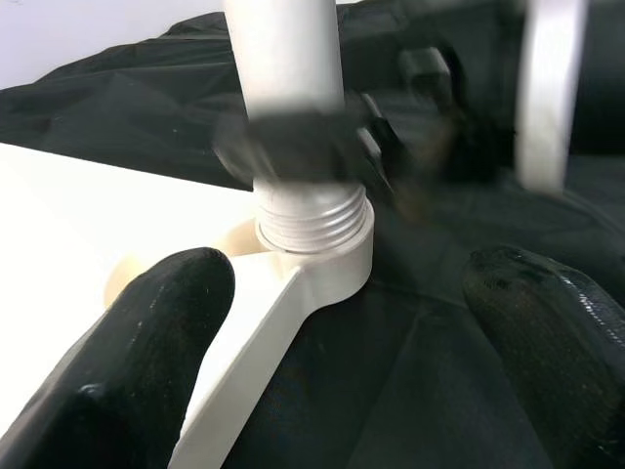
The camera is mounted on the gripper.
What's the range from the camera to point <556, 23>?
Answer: 92 millimetres
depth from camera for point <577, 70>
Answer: 93 millimetres
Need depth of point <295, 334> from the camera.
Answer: 179 millimetres
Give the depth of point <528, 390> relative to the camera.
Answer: 74 millimetres
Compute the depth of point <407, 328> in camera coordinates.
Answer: 176 millimetres
